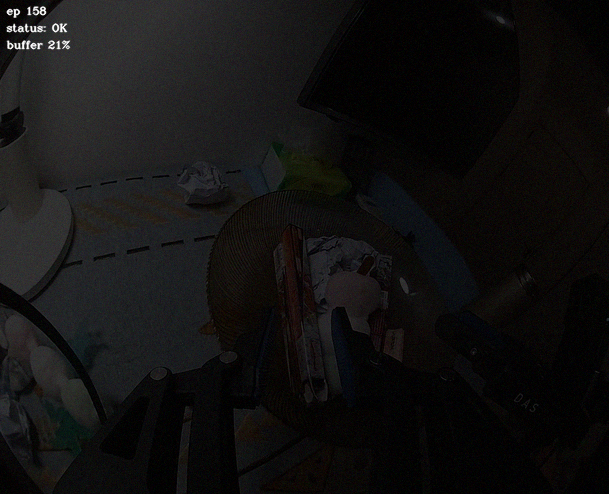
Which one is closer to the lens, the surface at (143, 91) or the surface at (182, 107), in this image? The surface at (143, 91) is closer to the camera.
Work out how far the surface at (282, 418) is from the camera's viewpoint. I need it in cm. 11.4 centimetres.
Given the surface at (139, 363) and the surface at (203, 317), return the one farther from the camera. The surface at (203, 317) is more distant.
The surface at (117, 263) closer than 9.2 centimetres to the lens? No.
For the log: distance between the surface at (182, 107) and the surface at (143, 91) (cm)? About 6.3 centimetres apart.
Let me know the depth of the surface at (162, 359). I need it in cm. About 15.3 centimetres from the camera.
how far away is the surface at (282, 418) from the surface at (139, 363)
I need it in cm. The distance is about 12.3 centimetres.
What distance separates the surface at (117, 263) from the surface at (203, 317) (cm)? Straight line: 10.6 centimetres.
